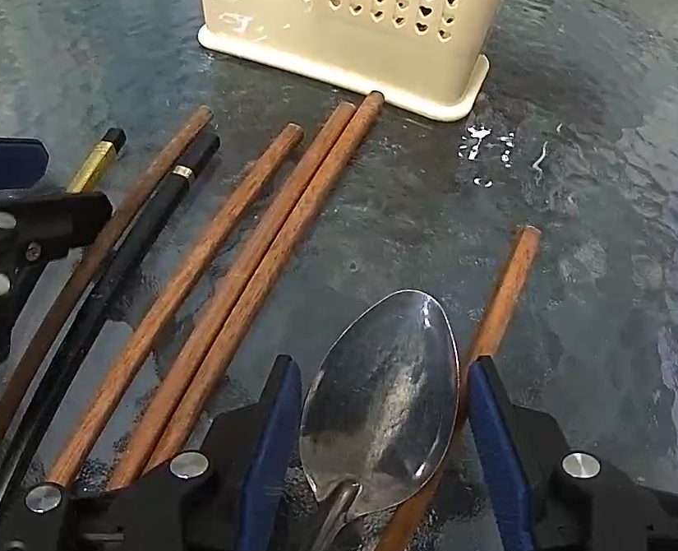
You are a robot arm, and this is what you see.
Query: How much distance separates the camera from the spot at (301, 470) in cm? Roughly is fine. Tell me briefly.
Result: Somewhere near 12 centimeters.
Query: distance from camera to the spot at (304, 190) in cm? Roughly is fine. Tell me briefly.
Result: Somewhere near 17 centimeters.
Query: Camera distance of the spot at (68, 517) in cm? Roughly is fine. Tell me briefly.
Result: Estimated at 7 centimeters.
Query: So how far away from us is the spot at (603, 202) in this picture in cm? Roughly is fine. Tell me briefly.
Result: Somewhere near 18 centimeters.
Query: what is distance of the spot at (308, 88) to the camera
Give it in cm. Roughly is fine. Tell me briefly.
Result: Roughly 20 centimeters.
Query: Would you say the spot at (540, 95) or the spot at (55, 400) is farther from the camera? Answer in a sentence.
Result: It would be the spot at (540, 95).
